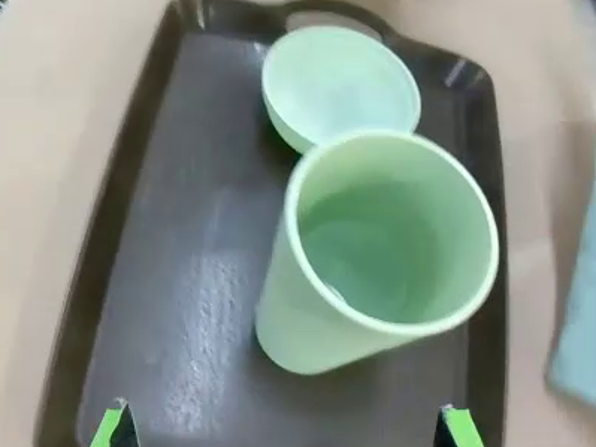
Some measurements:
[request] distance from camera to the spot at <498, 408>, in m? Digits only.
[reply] 0.327
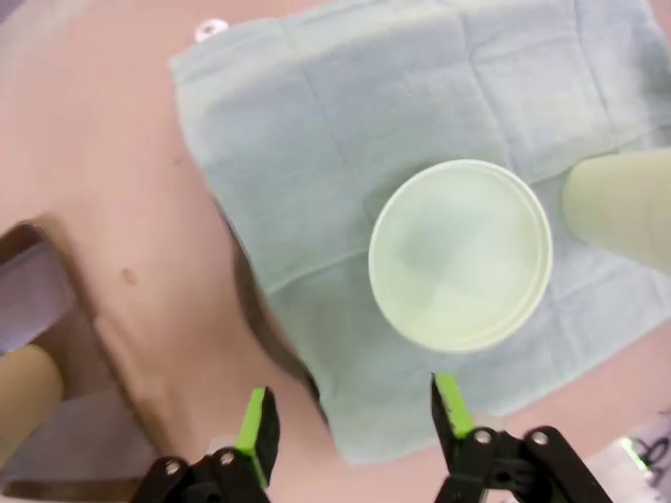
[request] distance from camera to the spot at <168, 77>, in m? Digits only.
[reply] 0.227
